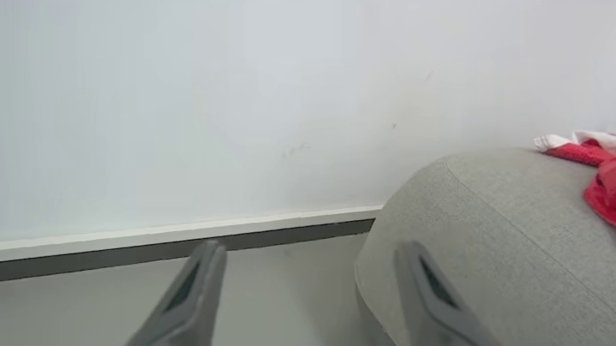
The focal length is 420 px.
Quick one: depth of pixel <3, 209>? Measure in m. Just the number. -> 0.528
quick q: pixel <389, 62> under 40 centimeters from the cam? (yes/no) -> no
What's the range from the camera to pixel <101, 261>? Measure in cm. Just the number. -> 63.4
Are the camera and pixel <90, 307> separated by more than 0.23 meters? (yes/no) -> yes
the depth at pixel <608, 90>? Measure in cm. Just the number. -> 103.9
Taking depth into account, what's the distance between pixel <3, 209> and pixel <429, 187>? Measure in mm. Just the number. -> 548
